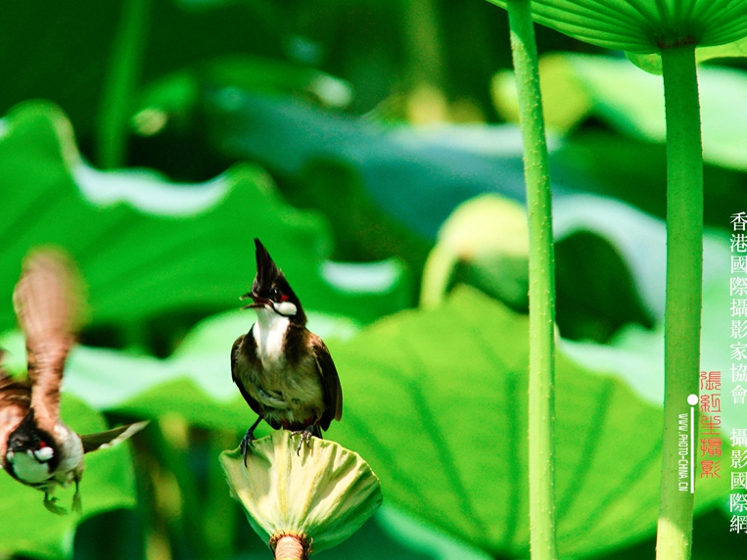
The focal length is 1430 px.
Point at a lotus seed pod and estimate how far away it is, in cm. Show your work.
Pixel: (303, 489)
Opposite edges: (225, 470), (379, 504)
Size in pixels = sqrt((379 - 225)^2 + (504 - 470)^2) = 158 px
Physical size: about 8.5 cm
Distance from the camera = focal length * physical size / size in pixels = 1430 * 8.5 / 158 = 76.9 cm
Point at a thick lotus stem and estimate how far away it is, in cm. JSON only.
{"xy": [679, 305], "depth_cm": 91.3}
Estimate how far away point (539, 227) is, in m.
0.85
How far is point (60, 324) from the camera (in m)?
0.77
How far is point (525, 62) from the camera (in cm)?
87.1
